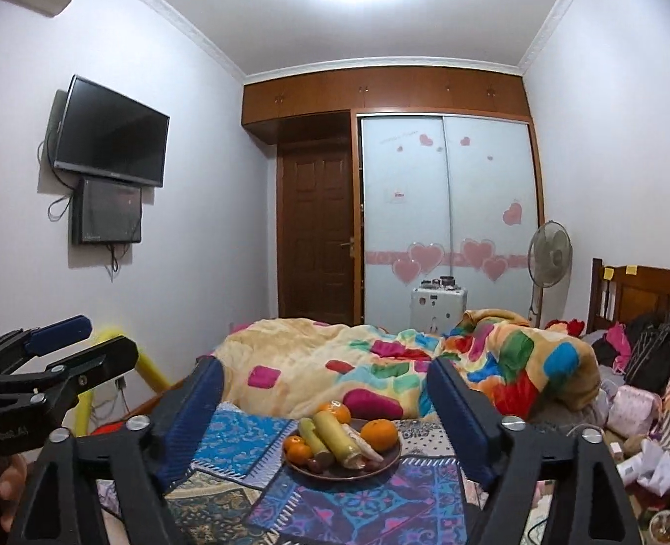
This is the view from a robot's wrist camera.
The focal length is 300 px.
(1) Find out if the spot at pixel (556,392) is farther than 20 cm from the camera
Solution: yes
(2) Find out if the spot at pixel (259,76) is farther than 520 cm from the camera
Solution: no
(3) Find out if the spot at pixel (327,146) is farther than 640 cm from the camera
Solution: no
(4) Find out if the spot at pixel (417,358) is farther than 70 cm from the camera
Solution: yes
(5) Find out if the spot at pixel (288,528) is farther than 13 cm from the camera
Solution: yes
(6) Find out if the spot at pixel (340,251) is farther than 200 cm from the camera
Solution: yes
